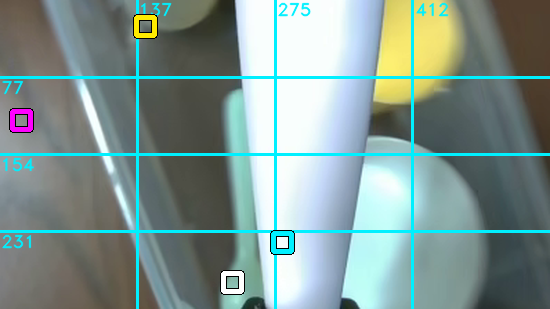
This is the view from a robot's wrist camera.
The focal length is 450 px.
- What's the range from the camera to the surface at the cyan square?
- approx. 9 cm
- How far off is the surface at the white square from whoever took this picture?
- approx. 28 cm
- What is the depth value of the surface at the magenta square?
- approx. 27 cm
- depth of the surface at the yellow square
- approx. 28 cm
